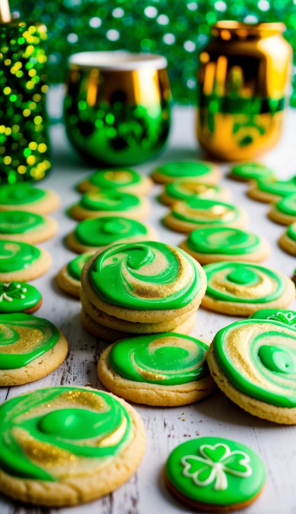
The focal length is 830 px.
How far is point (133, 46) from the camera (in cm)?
92.4
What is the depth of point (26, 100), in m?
0.71
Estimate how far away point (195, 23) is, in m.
0.91
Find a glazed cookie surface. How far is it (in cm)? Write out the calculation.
Location: (157, 369)
Edges: (98, 367), (209, 372)
Span in pixels = sqrt((209 - 98)^2 + (372 - 367)^2) = 111 px
True span ≈ 6.4 cm
Distance from the camera = focal length * true span / span in pixels = 830 * 6.4 / 111 = 47.9 cm
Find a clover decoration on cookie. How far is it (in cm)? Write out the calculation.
Location: (216, 465)
Edges: (184, 468), (248, 463)
Span in pixels = sqrt((248 - 184)^2 + (468 - 463)^2) = 64 px
True span ≈ 3.3 cm
Distance from the camera = focal length * true span / span in pixels = 830 * 3.3 / 64 = 42.8 cm
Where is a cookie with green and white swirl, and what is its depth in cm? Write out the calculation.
Location: (143, 282)
Edges: (81, 279), (205, 284)
Span in pixels = sqrt((205 - 81)^2 + (284 - 279)^2) = 124 px
True span ≈ 7.6 cm
Distance from the camera = focal length * true span / span in pixels = 830 * 7.6 / 124 = 50.9 cm
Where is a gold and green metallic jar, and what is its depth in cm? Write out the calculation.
Location: (243, 89)
Edges: (231, 160), (253, 25)
Span in pixels = sqrt((253 - 231)^2 + (160 - 25)^2) = 137 px
True span ≈ 12.8 cm
Distance from the camera = focal length * true span / span in pixels = 830 * 12.8 / 137 = 77.5 cm
